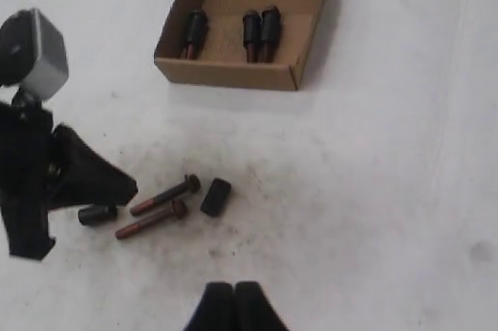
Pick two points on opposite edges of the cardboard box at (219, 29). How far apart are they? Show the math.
Actual size ≈ 16.7 cm
Endpoints: (163, 27), (314, 35)
Size in the image = √((314 - 163)² + (35 - 27)²) = 151 px
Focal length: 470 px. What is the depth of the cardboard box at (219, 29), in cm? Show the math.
Depth = focal length × actual size / size in the image = 470 × 16.7 / 151 = 52.0 cm
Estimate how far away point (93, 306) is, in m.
0.434
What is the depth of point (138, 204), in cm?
46.8
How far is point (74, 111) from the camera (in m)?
0.550
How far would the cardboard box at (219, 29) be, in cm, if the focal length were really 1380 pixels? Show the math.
Depth = focal length × actual size / size in the image = 1380 × 16.7 / 151 = 152.6 cm
